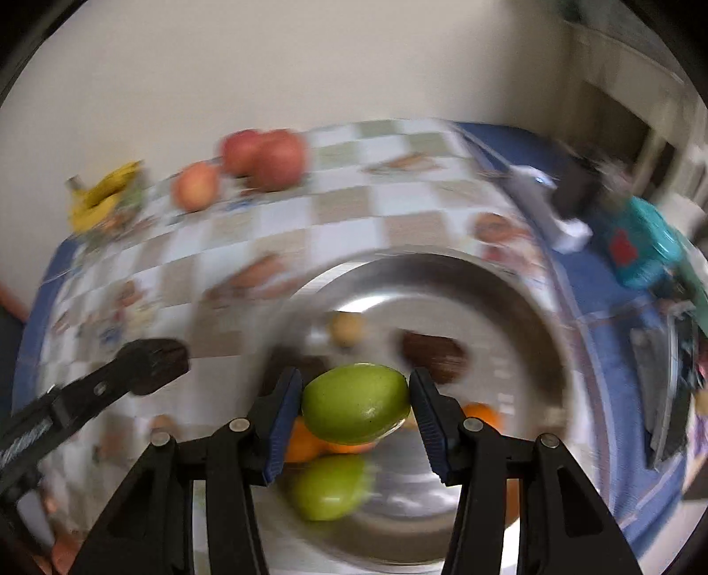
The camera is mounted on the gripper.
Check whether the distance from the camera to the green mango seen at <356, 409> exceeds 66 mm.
yes
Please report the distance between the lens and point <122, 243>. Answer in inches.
12.8 in
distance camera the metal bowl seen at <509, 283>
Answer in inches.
7.3 in
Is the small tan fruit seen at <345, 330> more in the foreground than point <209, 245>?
yes
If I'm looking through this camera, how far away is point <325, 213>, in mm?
269 mm
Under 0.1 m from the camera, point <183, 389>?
no
